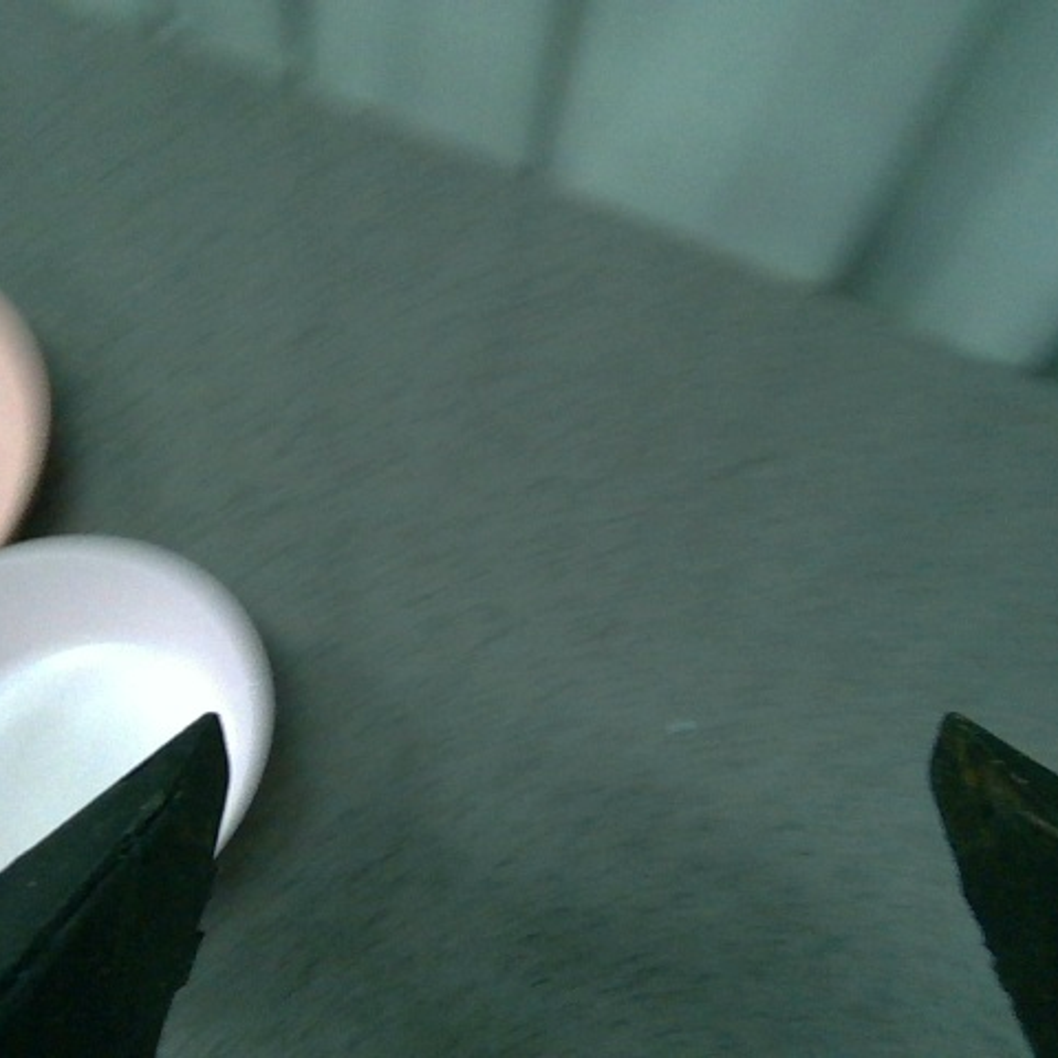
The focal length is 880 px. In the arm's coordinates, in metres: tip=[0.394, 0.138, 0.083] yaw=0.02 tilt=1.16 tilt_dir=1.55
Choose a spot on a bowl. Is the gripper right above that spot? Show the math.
Bowl: pixel (42, 666)
Where the gripper would land: (439, 1003)
Gap right in the picture ~ -0.137 m
Gap up in the picture ~ 0.092 m
Picture right, in the arm's axes = (cos(yaw), sin(yaw)) = (cos(0.02), sin(0.02)) = (1.000, 0.020)
Picture up, in the arm's axes = (-sin(yaw), cos(yaw)) = (-0.020, 1.000)
Move = gap right * picture right + gap up * picture up = -0.137 * (1.000, 0.020) + 0.092 * (-0.020, 1.000) = (-0.139, 0.089) m
New position = tip + move = (0.394, 0.138) + (-0.139, 0.089) = (0.255, 0.227) m
Length of the move = sqrt((-0.139)**2 + 0.089**2) = 0.165 m
Lined up (within 0.02 m)? 0.165 >= 0.02, so no
